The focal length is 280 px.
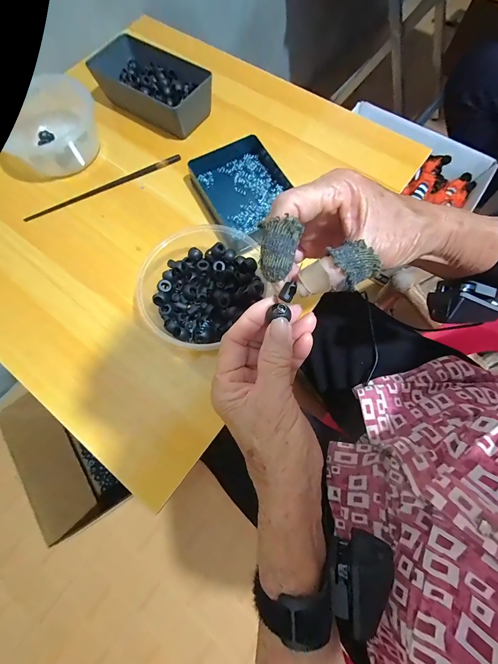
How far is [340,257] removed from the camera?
0.179m

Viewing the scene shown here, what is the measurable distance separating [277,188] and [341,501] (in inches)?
15.54

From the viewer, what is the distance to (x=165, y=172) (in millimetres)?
420

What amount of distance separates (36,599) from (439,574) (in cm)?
90.2

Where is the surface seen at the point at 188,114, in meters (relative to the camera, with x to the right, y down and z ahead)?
(-0.090, -0.323, 0.422)

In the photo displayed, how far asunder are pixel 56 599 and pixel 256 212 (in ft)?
3.090

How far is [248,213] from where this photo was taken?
1.264 feet

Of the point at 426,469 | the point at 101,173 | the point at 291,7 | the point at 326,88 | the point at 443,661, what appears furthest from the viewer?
the point at 326,88

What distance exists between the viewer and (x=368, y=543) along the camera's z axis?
200 mm

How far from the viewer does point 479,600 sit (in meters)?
0.172

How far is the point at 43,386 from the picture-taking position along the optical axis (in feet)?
1.062

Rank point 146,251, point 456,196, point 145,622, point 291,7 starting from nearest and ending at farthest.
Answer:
point 146,251
point 145,622
point 456,196
point 291,7

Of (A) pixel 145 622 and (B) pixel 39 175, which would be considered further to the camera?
(A) pixel 145 622

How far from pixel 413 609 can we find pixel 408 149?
51.7cm

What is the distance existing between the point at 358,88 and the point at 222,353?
127.7 cm

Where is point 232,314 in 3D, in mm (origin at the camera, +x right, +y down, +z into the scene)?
(-17, -19, 302)

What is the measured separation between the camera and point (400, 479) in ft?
0.888

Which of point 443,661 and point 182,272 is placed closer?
point 443,661

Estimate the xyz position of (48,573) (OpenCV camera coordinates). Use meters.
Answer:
(-0.479, 0.578, 0.680)

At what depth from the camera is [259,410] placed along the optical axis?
18.5 cm

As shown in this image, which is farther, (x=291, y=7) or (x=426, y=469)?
(x=291, y=7)

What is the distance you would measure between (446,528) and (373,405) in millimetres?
155

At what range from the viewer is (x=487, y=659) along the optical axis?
0.157 metres
